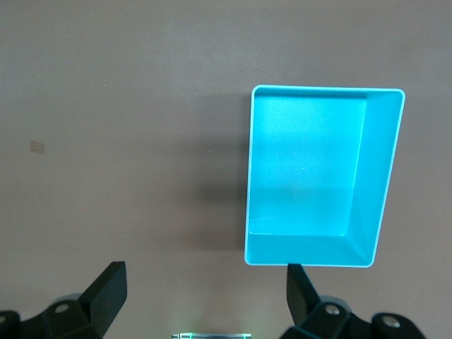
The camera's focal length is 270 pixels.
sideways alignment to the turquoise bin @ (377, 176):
right: 11.1 inches
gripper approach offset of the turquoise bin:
12.8 inches
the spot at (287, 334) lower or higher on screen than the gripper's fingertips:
lower
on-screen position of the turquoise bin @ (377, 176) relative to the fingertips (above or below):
above
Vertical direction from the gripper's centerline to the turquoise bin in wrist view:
up
